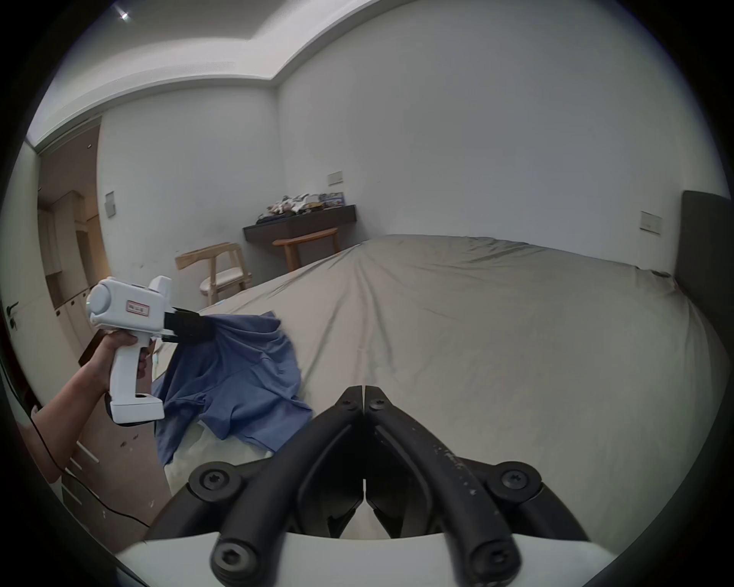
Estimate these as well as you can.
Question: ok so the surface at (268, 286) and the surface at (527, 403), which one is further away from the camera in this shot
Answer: The surface at (268, 286) lies farther out.

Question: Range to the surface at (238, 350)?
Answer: That's 35.6 centimetres.

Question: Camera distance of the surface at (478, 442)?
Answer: Roughly 20.5 centimetres.

